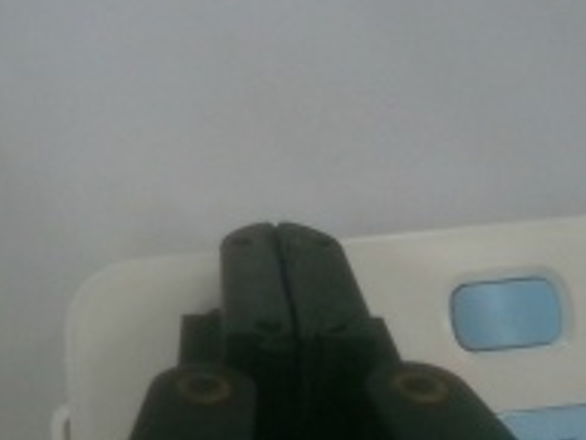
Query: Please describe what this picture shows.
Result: The picture shows a dark two-fingered gripper with its fingers together in front of a white object with rounded corners and light blue areas, against a plain grey background.
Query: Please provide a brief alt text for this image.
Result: A dark robotic gripper in front of a white object with light blue sections.
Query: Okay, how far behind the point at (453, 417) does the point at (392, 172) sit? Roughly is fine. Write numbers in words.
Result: three inches
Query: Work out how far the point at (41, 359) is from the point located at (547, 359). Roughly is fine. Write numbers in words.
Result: four inches
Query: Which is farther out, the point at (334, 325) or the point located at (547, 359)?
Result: the point located at (547, 359)
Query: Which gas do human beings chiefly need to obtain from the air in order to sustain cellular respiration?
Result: Human beings chiefly need oxygen.
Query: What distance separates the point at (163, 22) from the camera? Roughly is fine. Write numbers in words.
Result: six inches
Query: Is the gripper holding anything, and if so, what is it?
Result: The gripper does not appear to be holding anything.
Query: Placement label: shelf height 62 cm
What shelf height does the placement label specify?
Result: 62 cm
